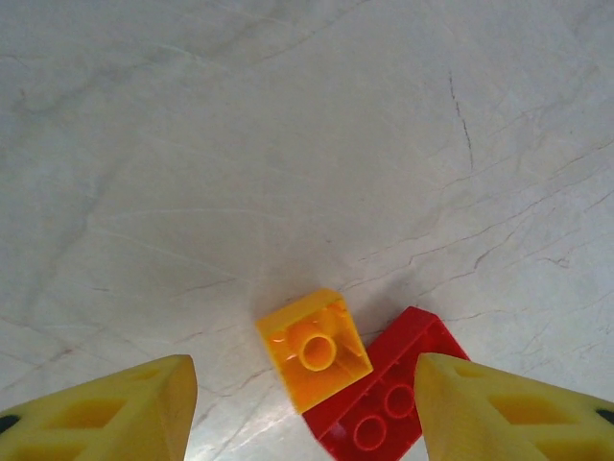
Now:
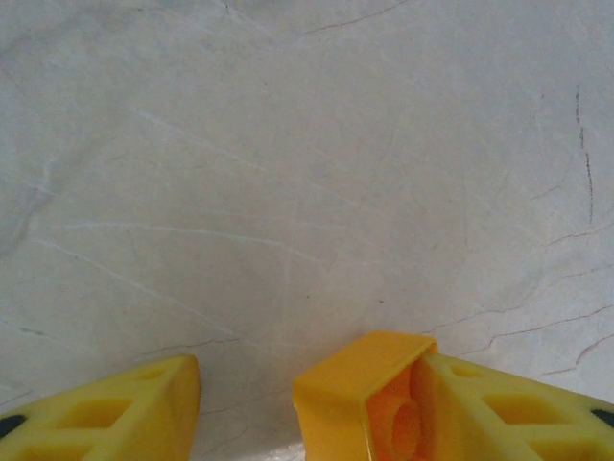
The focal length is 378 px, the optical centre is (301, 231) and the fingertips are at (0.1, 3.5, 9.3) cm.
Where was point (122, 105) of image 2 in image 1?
[134, 132]
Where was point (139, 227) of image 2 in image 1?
[158, 211]
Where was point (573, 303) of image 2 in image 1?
[466, 227]
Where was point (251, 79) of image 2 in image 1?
[218, 102]
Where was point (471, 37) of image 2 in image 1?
[367, 49]
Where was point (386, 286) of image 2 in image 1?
[330, 230]
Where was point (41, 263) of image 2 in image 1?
[98, 244]
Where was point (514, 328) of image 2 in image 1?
[426, 249]
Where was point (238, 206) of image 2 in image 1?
[221, 189]
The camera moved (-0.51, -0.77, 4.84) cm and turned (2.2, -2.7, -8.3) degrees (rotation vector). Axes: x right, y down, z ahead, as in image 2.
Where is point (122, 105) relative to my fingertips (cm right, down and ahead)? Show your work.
Match in image 1: (134, 132)
Lens distortion: small
With the camera's turn undone = (134, 132) rotated by (-2.2, 2.7, 8.3) degrees = (171, 128)
Parallax in x = 171 - 122 = 49 px
Pixels from centre = 171 - 301 = -130 px
Depth = (focal length * move right - pixels from centre * move ahead) / parallax = (378 * (-0.51) - (-130) * 4.84) / 49 = (-192.78 - (-629.2)) / 49 = 436.42 / 49 = 8.9 cm
Right of the camera = (x - centre x) * depth / focal length = (122 - 301) * 8.9 / 378 = -4.2 cm
Down from the camera = (y - centre y) * depth / focal length = (105 - 231) * 8.9 / 378 = -3.0 cm
From the fingertips = (right, down, depth) - fingertips = (-4.2, -3.0, 8.9) - (0.1, 3.5, 9.3) = (-4.3, -6.5, -0.4) cm
If I closed now, would that point be between the fingertips? no
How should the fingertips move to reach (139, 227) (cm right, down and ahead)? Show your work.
Match in image 1: (158, 211)
Lens distortion: small
With the camera's turn undone = (158, 211) rotated by (-2.2, 2.7, 8.3) degrees = (181, 207)
Parallax in x = 181 - 139 = 42 px
Pixels from centre = 181 - 301 = -120 px
Depth = (focal length * move right - pixels from centre * move ahead) / parallax = (378 * (-0.51) - (-120) * 4.84) / 42 = (-192.78 - (-580.8)) / 42 = 388.02 / 42 = 9.2 cm
Right of the camera = (x - centre x) * depth / focal length = (139 - 301) * 9.2 / 378 = -3.9 cm
Down from the camera = (y - centre y) * depth / focal length = (227 - 231) * 9.2 / 378 = -0.1 cm
From the fingertips = (right, down, depth) - fingertips = (-3.9, -0.1, 9.2) - (0.1, 3.5, 9.3) = (-4.0, -3.6, -0.1) cm
If I closed now, would that point be between the fingertips? no
